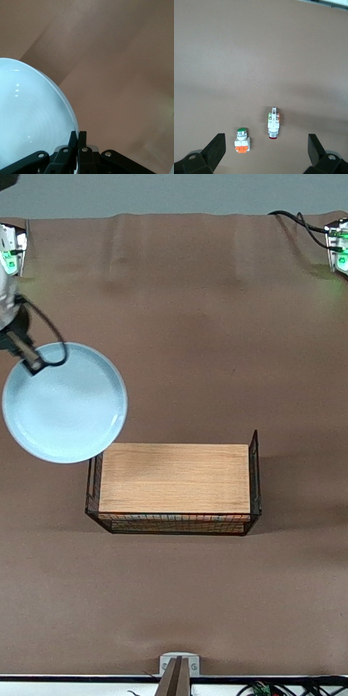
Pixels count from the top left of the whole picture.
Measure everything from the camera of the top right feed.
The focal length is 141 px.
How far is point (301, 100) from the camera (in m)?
0.402
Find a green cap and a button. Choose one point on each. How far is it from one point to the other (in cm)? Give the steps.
Green cap: pixel (242, 141), depth ≈ 38.7 cm
Button: pixel (273, 122), depth ≈ 37.3 cm
Difference in the image plane ≈ 10.3 cm
Depth difference = 38.7 − 37.3 = 1.4 cm
Total distance = √(difference in the image plane² + depth difference²) = √(10.3² + 1.4²) = 10.4 cm
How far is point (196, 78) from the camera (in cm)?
40.3
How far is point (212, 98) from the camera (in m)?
0.406
